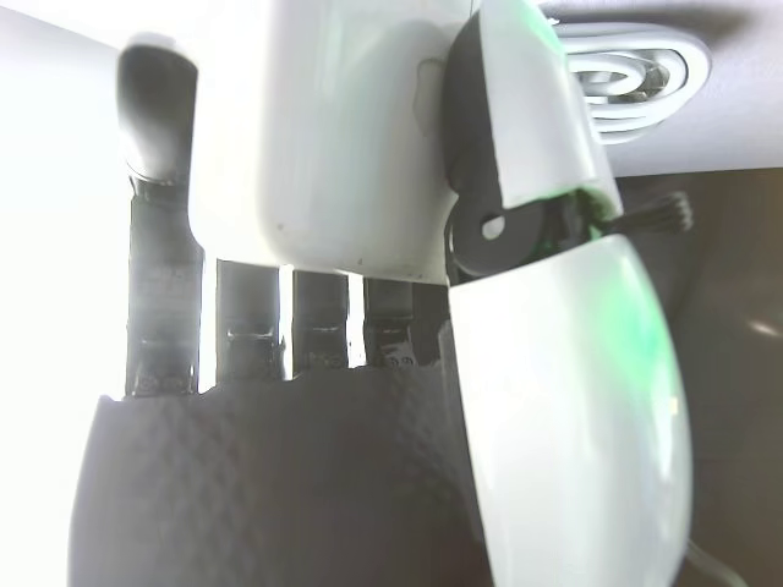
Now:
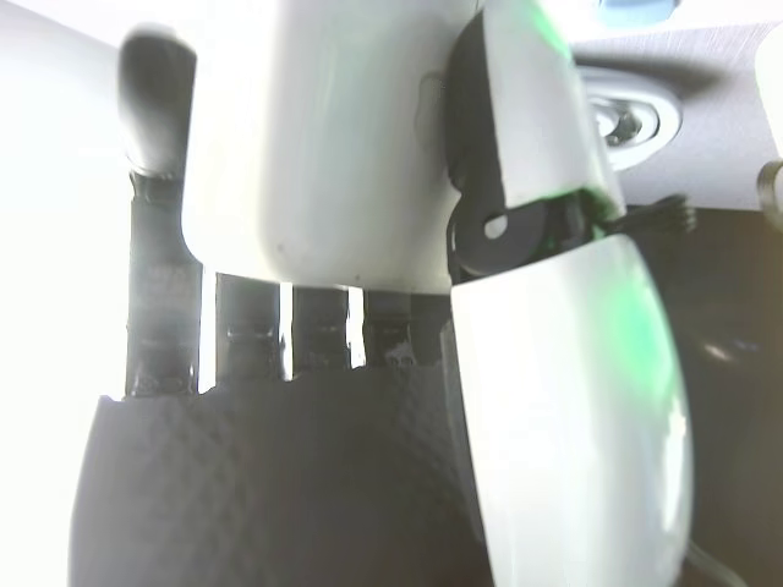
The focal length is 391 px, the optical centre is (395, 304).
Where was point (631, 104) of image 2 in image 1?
[658, 54]
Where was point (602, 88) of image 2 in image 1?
[626, 41]
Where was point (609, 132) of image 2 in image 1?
[636, 87]
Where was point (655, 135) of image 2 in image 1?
[684, 85]
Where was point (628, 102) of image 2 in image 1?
[654, 51]
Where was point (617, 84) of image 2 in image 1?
[641, 35]
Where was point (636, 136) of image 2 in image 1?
[664, 88]
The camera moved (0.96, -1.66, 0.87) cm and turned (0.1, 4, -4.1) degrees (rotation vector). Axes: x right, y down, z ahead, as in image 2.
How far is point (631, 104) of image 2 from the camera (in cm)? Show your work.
Same point in image 1: (658, 54)
Lens distortion: too large to triangulate
Depth by eye ≈ 18.7 cm
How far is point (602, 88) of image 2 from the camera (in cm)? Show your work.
Same point in image 1: (626, 41)
Lens distortion: too large to triangulate
Depth by eye ≈ 17.3 cm
